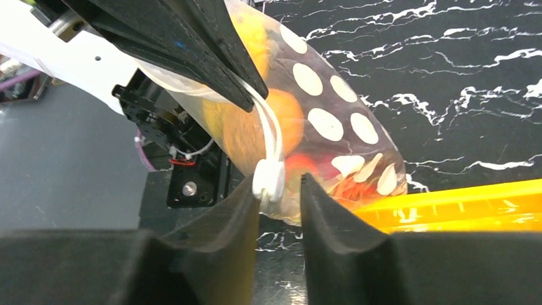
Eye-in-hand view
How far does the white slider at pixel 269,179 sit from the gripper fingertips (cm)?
2.7 centimetres.
